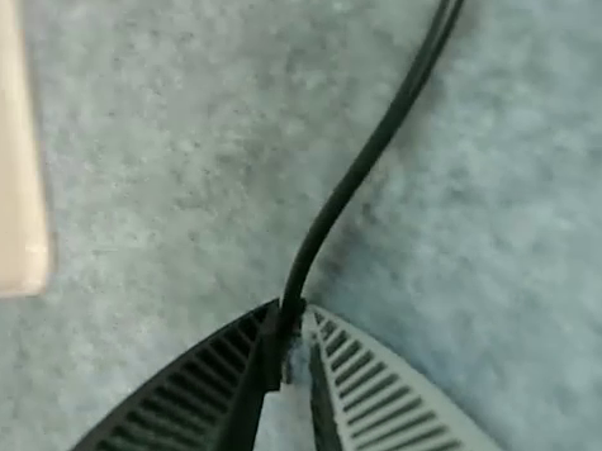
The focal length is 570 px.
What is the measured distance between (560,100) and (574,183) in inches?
0.53

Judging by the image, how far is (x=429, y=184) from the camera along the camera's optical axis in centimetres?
10.8

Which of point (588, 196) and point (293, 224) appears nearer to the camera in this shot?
point (588, 196)

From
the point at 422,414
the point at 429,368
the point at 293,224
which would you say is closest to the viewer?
the point at 422,414

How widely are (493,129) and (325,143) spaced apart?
0.039 m

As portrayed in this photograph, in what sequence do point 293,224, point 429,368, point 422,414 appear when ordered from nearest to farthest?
point 422,414 → point 429,368 → point 293,224

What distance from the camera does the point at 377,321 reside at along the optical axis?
0.118 meters

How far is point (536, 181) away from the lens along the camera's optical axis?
0.311 ft

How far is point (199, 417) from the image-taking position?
3.67 inches

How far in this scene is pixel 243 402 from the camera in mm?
103

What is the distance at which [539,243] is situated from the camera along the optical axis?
0.095 metres

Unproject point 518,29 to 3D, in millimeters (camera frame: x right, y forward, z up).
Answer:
(36, 95, 32)

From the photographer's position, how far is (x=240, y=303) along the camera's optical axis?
148 mm

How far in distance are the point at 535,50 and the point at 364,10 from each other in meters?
0.037

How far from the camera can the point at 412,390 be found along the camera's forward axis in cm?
9.4

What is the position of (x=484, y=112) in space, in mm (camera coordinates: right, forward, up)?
(32, 100, 20)

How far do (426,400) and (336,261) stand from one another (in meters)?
0.041

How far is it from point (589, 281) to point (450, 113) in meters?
0.037

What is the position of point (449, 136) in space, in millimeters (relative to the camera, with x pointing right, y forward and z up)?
(27, 105, 16)

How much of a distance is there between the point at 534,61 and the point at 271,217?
0.224ft

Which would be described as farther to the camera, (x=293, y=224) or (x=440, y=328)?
(x=293, y=224)

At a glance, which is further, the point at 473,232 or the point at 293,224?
the point at 293,224

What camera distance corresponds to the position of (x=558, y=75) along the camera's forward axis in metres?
0.091
